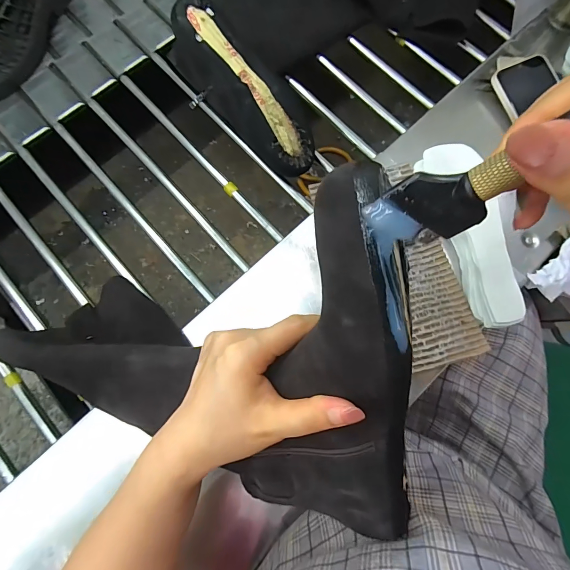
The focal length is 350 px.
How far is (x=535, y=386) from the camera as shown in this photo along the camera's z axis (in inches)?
17.17

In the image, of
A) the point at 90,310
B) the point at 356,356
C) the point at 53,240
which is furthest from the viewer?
the point at 53,240

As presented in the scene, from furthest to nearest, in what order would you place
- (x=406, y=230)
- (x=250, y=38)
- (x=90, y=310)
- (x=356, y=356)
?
(x=250, y=38)
(x=90, y=310)
(x=356, y=356)
(x=406, y=230)

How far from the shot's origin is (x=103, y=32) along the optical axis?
576mm

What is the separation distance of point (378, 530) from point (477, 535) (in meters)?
0.106

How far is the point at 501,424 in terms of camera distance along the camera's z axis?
411 millimetres

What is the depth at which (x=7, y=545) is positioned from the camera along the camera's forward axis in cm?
44.1

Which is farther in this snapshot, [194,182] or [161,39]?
[194,182]

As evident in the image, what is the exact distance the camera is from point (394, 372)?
0.178 metres

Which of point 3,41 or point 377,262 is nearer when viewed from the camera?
point 377,262

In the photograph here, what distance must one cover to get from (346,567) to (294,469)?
2.80 inches

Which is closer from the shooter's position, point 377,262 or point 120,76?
point 377,262

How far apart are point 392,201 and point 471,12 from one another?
61.3 cm

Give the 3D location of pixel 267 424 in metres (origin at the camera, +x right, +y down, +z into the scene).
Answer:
(-0.010, 0.084, 0.209)

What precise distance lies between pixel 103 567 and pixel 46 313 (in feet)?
1.811

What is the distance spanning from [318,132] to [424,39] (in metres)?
0.241

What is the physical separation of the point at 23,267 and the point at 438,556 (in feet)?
2.606

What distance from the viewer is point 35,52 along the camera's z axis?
561 mm

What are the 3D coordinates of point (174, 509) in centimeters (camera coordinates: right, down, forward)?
(-7.5, 15.5, 24.4)

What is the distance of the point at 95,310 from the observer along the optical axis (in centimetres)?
46.9

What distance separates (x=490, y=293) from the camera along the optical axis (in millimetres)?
377

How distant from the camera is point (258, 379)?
0.215 m

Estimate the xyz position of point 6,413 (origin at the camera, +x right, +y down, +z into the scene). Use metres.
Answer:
(-0.475, 0.219, 0.618)
